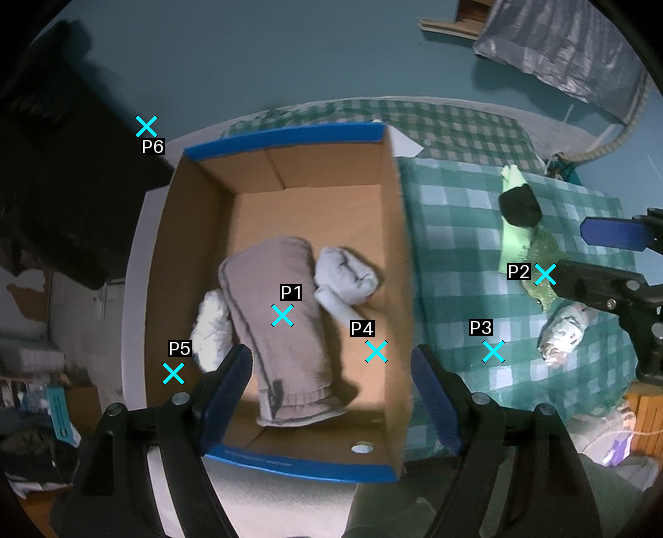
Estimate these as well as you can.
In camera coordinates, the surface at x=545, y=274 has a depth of 9.6 inches.
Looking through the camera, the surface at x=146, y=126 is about 24.7 inches away.
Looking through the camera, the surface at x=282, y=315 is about 9.5 inches away.
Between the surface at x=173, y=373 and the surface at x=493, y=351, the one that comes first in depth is the surface at x=173, y=373.
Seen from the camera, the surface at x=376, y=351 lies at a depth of 10.2 inches.
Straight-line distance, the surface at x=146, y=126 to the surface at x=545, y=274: 46.2 inches.
